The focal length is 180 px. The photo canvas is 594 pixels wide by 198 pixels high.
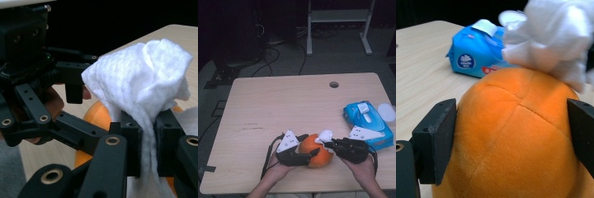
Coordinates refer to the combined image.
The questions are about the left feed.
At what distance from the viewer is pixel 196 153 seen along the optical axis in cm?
5.7

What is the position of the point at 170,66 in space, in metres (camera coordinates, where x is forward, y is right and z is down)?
(0.081, 0.034, -0.015)

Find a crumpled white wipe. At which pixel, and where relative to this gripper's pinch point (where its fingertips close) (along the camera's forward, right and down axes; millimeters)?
[144,77], offset (-29, -4, -16)

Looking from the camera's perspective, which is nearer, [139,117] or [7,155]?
[139,117]

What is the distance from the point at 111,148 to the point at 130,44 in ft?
1.91

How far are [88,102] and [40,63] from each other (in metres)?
0.21

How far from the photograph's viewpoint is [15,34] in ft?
0.52

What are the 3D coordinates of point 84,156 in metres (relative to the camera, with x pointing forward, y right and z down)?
(0.121, -0.009, 0.038)

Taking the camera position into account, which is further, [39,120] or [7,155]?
[7,155]

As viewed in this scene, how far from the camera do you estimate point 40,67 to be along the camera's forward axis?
180 mm

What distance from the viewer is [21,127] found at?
0.423ft

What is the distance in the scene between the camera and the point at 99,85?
0.10m

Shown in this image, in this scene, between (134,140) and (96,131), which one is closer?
(134,140)

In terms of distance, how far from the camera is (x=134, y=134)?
74 millimetres

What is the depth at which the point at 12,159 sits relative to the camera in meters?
1.35

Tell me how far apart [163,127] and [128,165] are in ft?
0.07

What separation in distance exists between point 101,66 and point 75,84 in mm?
114

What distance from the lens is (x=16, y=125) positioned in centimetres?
12.8
